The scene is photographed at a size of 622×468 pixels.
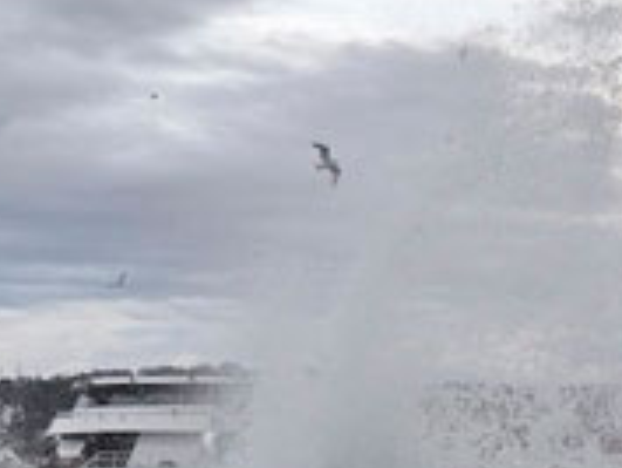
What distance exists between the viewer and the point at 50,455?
72010 millimetres

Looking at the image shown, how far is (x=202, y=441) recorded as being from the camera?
195 ft

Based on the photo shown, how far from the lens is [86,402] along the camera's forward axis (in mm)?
64369

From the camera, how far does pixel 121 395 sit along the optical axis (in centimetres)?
6368

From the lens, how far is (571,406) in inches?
742

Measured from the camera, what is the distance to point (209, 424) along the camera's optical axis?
57.3 meters

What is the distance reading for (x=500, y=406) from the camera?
19.5 metres

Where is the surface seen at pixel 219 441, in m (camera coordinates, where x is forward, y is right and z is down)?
(53.42, -2.48, 5.74)

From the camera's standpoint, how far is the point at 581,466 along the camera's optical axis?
19.2 metres

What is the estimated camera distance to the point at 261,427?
727 inches
